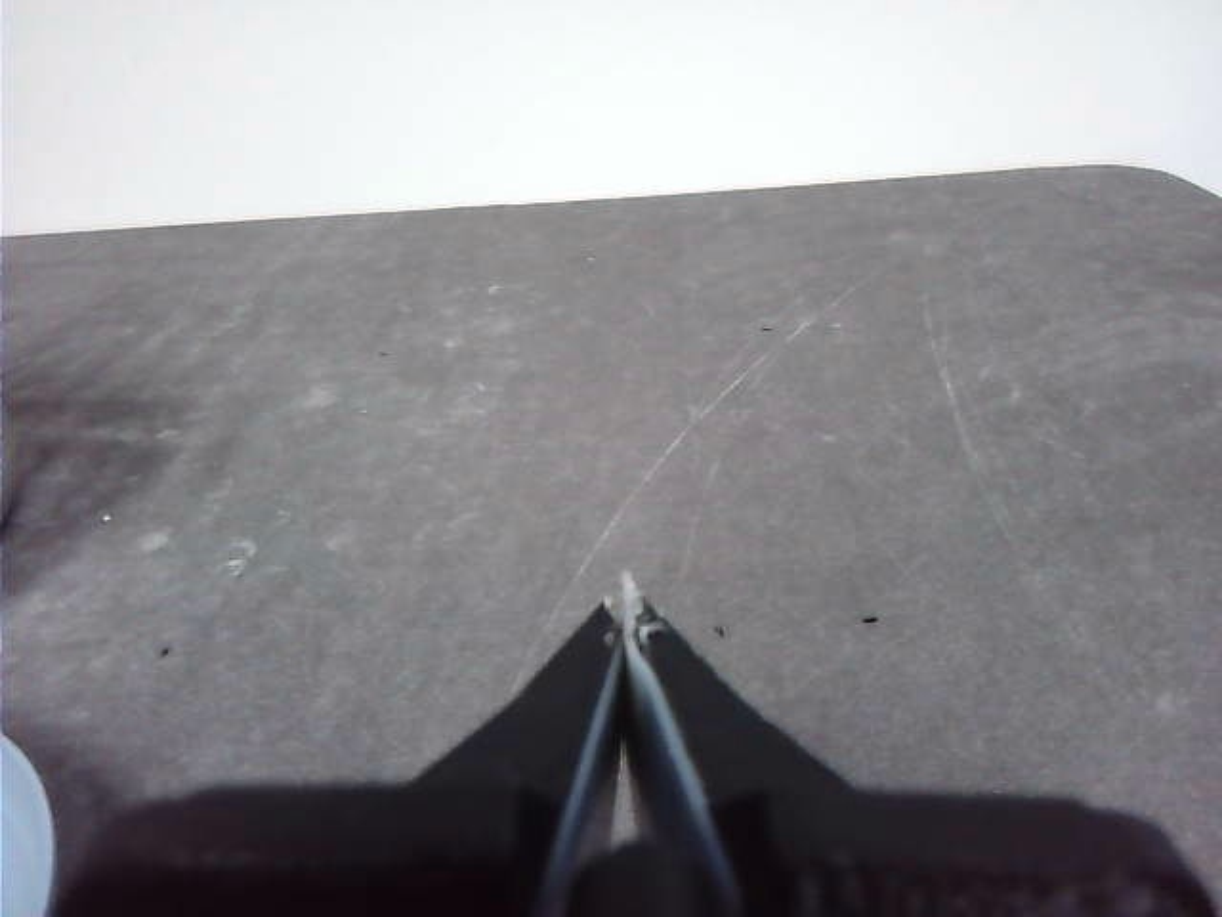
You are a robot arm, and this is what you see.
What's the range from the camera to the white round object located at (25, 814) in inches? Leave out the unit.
8.8
